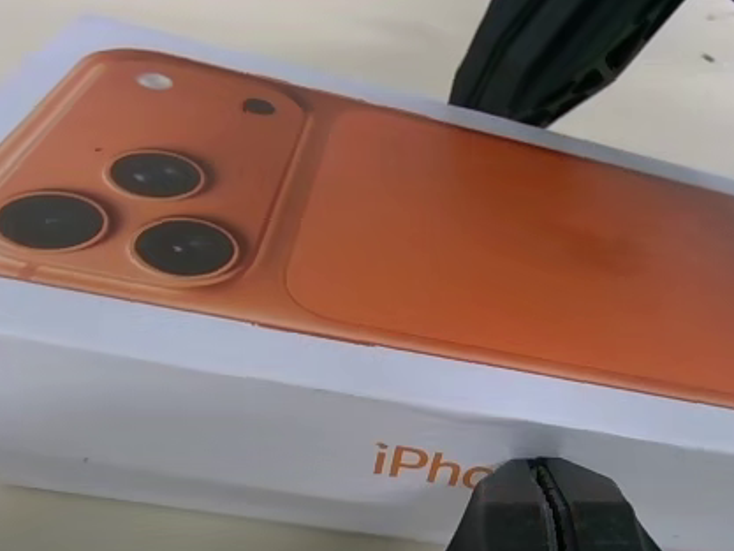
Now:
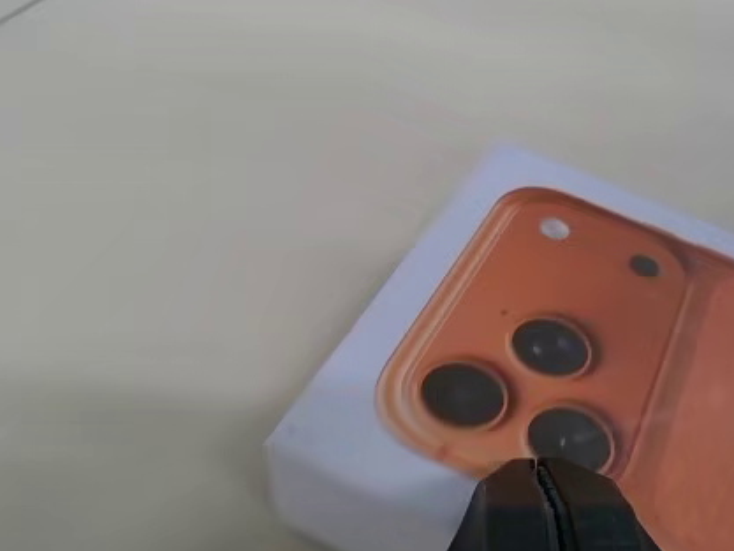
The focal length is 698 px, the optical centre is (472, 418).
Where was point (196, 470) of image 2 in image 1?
out of view
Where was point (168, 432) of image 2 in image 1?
out of view
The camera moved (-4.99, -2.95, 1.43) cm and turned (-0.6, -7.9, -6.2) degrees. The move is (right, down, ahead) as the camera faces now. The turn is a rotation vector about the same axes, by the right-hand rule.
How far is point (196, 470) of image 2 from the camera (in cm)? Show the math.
Match in image 1: out of view, so can't triangulate
Depth ≈ 13.1 cm
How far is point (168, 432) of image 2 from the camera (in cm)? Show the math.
Match in image 1: out of view, so can't triangulate
Depth ≈ 13.5 cm
